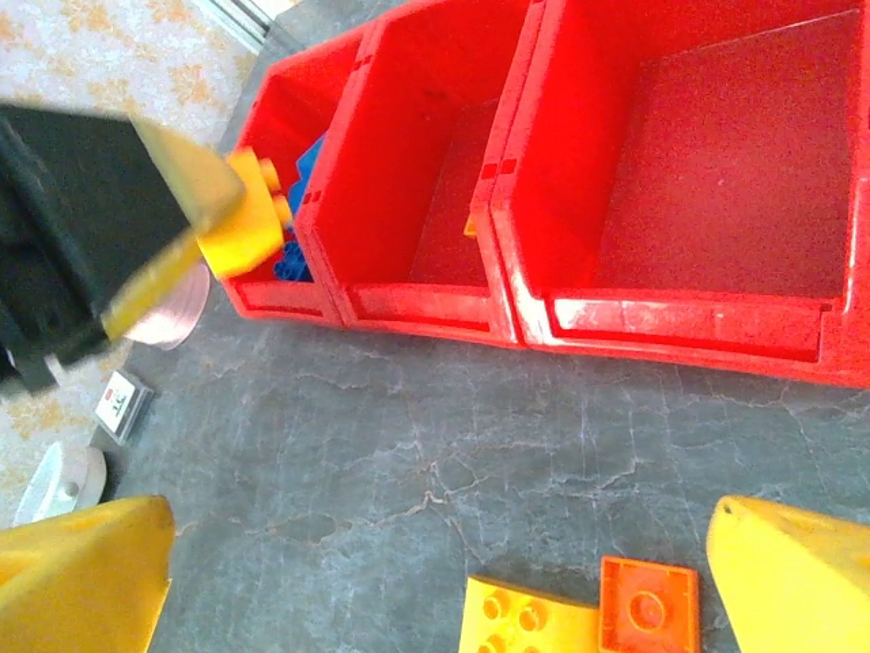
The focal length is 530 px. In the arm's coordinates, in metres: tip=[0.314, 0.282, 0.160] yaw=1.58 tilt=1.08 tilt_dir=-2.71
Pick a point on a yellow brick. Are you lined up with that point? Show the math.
Yellow brick: pixel (530, 619)
Going straight down, the gripper lands at: (670, 559)
Gap right in the picture ≈ -0.052 m
Gap up in the picture ≈ -0.020 m
Picture right, in the arm's axes = (cos(yaw), sin(yaw)) = (cos(1.58), sin(1.58)) = (-0.009, 1.000)
Picture up, in the arm's axes = (-sin(yaw), cos(yaw)) = (-1.000, -0.009)
Move = gap right · picture right + gap up · picture up = -0.052 · (-0.009, 1.000) + (-0.020) · (-1.000, -0.009) = (0.020, -0.052) m
Target = tip + move = (0.314, 0.282) + (0.020, -0.052) = (0.334, 0.230) m
Distance to move = √(0.020² + (-0.052)²) = 0.056 m
Lined up (within 0.02 m)? 0.056 ≥ 0.02, so no
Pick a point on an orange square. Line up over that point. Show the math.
Orange square: pixel (649, 606)
Going straight down, the gripper lands at: (670, 559)
Gap right in the picture ≈ -0.011 m
Gap up in the picture ≈ -0.015 m
Picture right, in the arm's axes = (cos(yaw), sin(yaw)) = (cos(1.58), sin(1.58)) = (-0.009, 1.000)
Picture up, in the arm's axes = (-sin(yaw), cos(yaw)) = (-1.000, -0.009)
Move = gap right · picture right + gap up · picture up = -0.011 · (-0.009, 1.000) + (-0.015) · (-1.000, -0.009) = (0.015, -0.011) m
Target = tip + move = (0.314, 0.282) + (0.015, -0.011) = (0.329, 0.271) m
Distance to move = √(0.015² + (-0.011)²) = 0.019 m
Already lined up (within 0.02 m)? 0.019 < 0.02, so yes
